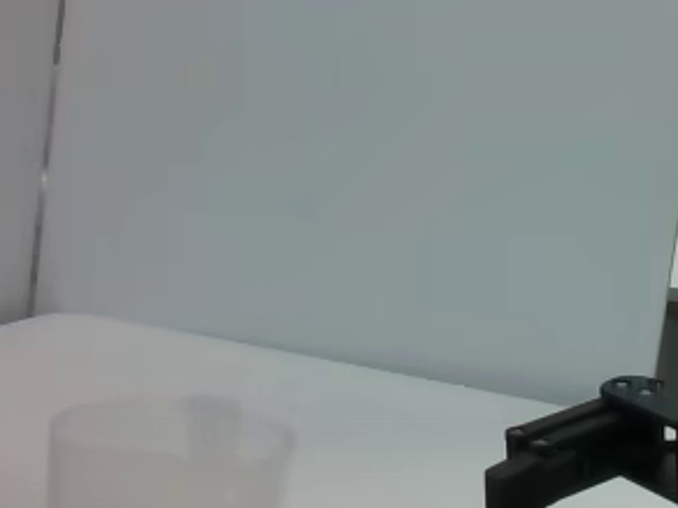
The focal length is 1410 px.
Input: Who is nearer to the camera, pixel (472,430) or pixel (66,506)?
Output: Pixel (66,506).
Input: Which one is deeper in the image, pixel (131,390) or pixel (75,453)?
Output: Pixel (131,390).
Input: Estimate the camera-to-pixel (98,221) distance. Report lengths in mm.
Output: ~900 mm.
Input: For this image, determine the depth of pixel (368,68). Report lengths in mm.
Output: ~840 mm.
